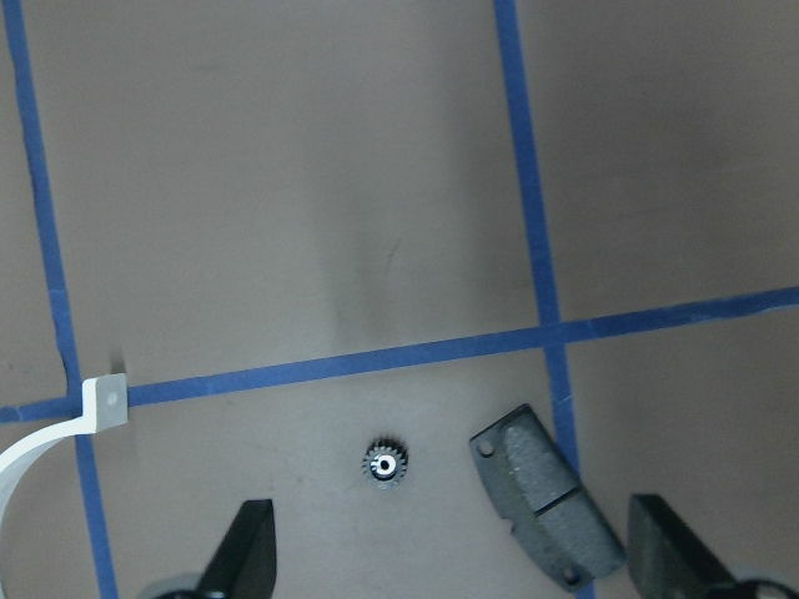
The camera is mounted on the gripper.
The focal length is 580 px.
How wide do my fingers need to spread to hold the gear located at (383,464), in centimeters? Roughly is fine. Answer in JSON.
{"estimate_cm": 2}

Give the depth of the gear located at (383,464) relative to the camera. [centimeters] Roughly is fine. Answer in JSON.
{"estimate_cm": 29}

